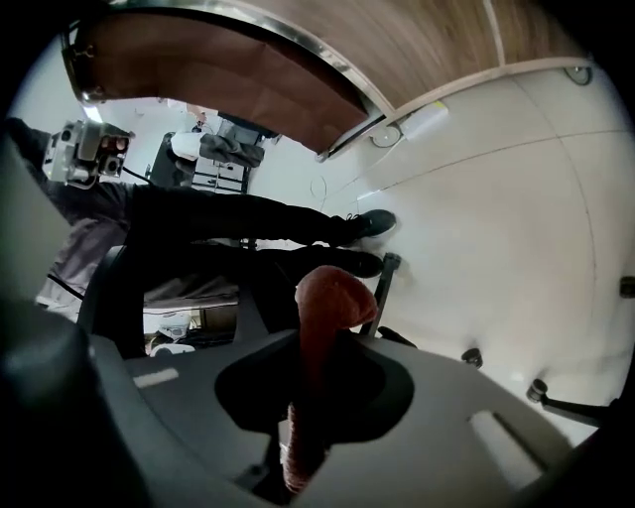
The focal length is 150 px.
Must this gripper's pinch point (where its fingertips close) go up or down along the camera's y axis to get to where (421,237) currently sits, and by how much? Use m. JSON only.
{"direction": "up", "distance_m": 0.112}

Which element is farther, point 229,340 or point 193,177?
point 193,177

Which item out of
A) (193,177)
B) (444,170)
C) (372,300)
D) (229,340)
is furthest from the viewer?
(193,177)

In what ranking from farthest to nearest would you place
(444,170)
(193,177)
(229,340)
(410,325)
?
(193,177)
(229,340)
(410,325)
(444,170)

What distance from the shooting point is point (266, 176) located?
174.4cm

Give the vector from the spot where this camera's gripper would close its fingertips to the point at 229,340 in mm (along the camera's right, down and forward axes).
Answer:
(-1003, 934, 1304)

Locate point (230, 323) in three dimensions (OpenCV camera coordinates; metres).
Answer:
(-1.174, 0.935, 1.722)

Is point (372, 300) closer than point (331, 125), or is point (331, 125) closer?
point (372, 300)

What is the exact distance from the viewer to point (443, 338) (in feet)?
1.305

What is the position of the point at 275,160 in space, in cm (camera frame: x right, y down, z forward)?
(-50.8, -110.2, 155.1)

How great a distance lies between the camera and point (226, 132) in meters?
1.944

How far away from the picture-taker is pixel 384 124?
14.61 inches

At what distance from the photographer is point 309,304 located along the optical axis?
10.1 cm

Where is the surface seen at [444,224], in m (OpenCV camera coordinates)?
(0.423, -0.099, 0.413)

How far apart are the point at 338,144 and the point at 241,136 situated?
2.771m

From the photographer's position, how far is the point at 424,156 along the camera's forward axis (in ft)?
1.418

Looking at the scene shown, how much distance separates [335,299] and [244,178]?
3092 mm

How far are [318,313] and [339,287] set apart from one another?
0.94 inches

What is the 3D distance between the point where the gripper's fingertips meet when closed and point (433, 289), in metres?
0.536

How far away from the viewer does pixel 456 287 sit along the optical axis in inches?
15.06

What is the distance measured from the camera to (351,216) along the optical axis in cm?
71.7

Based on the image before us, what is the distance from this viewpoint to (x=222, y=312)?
1686mm

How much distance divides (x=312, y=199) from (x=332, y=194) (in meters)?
0.202

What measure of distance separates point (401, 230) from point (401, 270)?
0.508 ft

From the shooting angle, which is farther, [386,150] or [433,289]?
[386,150]

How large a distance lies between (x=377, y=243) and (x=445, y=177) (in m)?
0.367

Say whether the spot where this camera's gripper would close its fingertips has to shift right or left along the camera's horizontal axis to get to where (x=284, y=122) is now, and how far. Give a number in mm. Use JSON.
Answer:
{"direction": "left", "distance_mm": 107}
